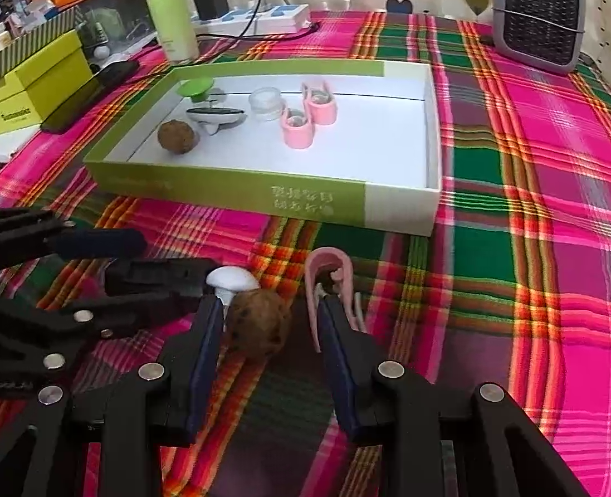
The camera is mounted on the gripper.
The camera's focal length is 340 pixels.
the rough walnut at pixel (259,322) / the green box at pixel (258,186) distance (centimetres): 7.8
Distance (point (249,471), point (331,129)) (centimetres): 22.5
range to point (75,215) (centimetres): 22.6
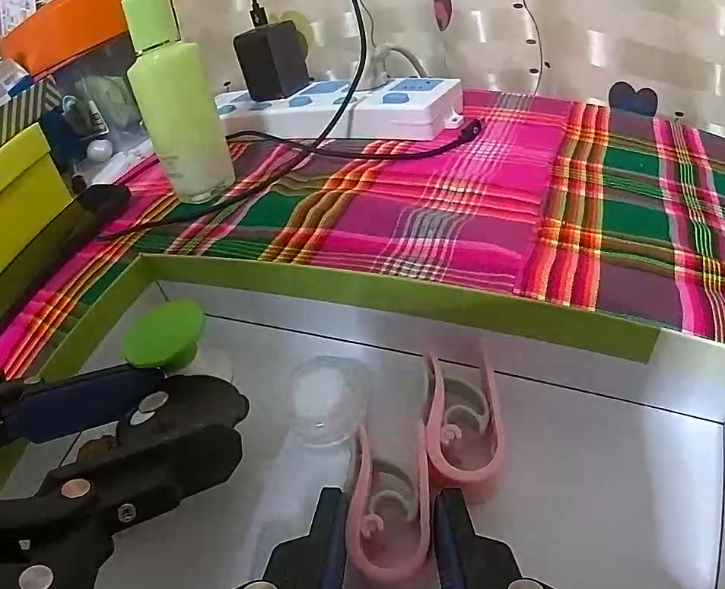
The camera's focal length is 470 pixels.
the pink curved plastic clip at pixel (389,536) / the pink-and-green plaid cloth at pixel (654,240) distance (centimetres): 18.6
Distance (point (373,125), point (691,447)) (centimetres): 27.6
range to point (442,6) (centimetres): 37.1
